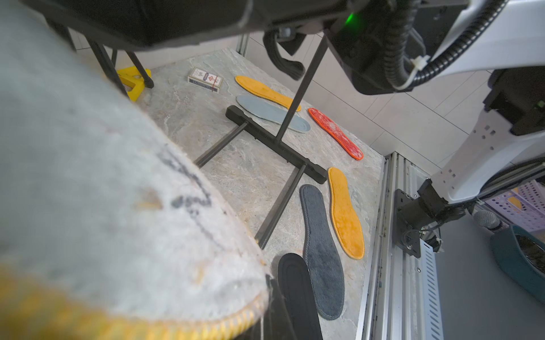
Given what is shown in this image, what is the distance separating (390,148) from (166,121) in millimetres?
792

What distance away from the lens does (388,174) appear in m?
0.653

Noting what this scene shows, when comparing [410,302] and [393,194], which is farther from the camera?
[393,194]

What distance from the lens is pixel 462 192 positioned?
37.0cm

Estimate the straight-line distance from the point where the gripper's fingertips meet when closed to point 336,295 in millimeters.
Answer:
313

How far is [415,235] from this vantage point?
494 mm

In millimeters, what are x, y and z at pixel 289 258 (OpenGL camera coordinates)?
(44, -136, -341)

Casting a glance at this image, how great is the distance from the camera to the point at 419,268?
449 mm

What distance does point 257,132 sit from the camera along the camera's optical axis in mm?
507

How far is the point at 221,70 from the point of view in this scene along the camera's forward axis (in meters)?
0.644

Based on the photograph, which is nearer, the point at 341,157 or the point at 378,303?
the point at 378,303

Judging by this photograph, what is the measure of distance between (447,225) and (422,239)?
0.523ft

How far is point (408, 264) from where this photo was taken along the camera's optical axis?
0.445 metres

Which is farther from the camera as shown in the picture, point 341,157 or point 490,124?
point 341,157

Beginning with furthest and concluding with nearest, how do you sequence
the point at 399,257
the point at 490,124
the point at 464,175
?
the point at 399,257 > the point at 464,175 > the point at 490,124

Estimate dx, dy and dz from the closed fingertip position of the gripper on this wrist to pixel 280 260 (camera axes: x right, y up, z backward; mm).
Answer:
(27, -85, -239)

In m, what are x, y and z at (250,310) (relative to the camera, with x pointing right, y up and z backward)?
(-0.005, -0.044, -0.067)

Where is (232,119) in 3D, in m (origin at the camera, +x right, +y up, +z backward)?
(-0.090, 0.149, -0.517)

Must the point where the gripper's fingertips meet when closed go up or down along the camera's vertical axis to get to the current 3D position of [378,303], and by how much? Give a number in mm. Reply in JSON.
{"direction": "down", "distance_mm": 180}

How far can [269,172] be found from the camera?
0.455m

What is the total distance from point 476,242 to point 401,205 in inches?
11.15

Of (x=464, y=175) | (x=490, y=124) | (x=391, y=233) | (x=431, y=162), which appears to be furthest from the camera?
(x=431, y=162)

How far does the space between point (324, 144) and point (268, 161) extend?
0.773 feet

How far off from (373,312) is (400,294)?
0.083 meters

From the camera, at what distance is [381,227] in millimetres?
490

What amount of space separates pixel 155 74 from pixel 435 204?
760 millimetres

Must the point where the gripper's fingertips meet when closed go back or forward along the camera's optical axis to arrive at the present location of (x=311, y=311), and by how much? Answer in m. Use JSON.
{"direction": "forward", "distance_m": 0.212}
